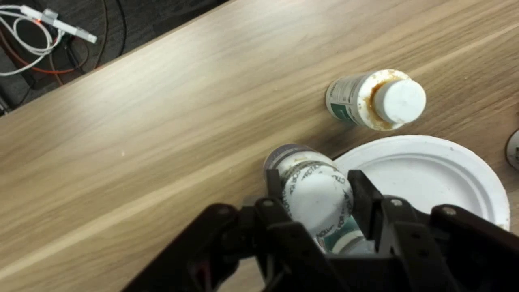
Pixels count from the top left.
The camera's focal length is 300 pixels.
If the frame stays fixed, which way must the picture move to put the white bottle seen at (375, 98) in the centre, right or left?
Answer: left
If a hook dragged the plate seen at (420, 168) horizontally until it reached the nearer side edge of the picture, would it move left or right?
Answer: right
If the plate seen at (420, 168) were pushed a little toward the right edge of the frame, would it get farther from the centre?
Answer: yes
